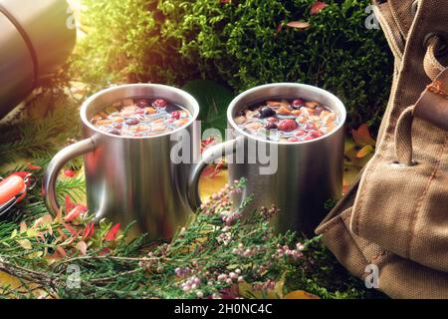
the stainless steel mug near (x=293, y=160) observed depth ... 84.0 centimeters
Distance (the stainless steel mug near (x=293, y=160), the metal mug rim near (x=143, y=85)) ... 13.2 centimeters
the metal mug rim near (x=143, y=85) depth from viewpoint ... 90.3 centimeters
the point at (x=189, y=187) z distance from camera ... 86.5 centimeters
the point at (x=103, y=164) z distance from camera ... 85.9 centimeters
camera range to the point at (x=369, y=56) ... 96.0 centimeters
